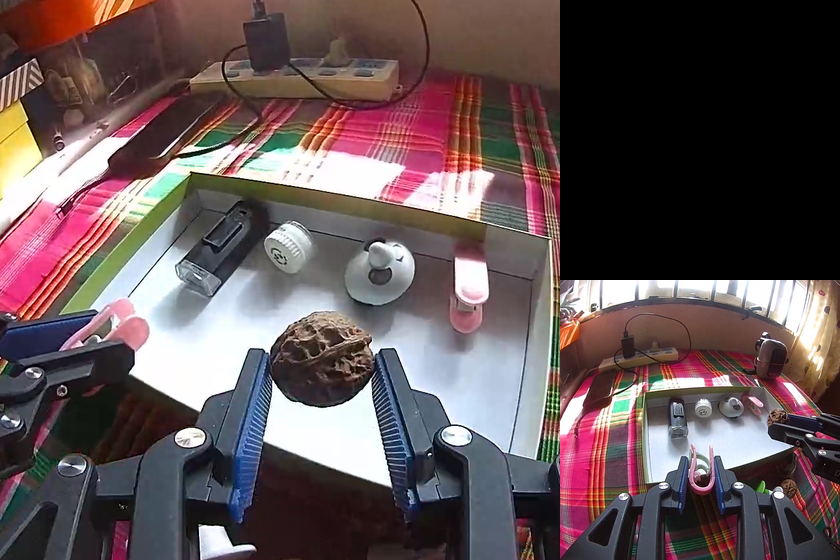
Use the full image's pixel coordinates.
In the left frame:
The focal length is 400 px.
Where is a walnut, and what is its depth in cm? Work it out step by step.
Location: (323, 359)
Opposite edges: (272, 360), (372, 360)
Size in pixels = 372 − 272 = 100 px
Real size ≈ 3.0 cm
Distance from the camera = focal length × real size ÷ size in pixels = 400 × 3.0 ÷ 100 = 12.0 cm
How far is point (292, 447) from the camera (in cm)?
16.8
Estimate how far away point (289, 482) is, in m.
0.157
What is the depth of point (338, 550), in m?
0.134
